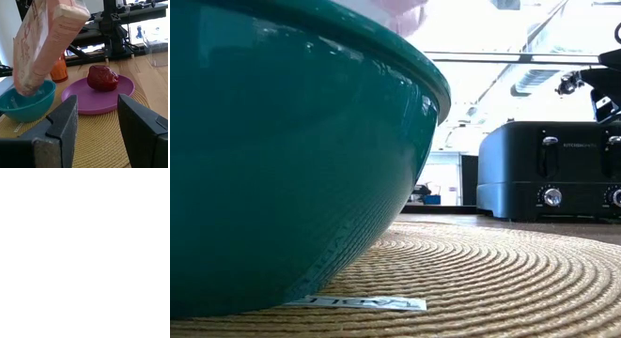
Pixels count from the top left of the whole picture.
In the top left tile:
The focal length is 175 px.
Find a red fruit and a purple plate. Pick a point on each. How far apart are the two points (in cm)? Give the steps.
Red fruit: pixel (103, 78), depth ≈ 46.0 cm
Purple plate: pixel (97, 97), depth ≈ 46.8 cm
Gap in the image plane ≈ 5.4 cm
Depth gap = 46.8 − 46.0 = 0.8 cm
Distance = √(gap in the image plane² + depth gap²) = √(5.4² + 0.8²) = 5.5 cm
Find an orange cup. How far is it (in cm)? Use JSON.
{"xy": [59, 70], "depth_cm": 63.4}
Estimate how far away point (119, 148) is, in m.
0.30
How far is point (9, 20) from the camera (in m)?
3.16
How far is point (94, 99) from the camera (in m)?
0.46
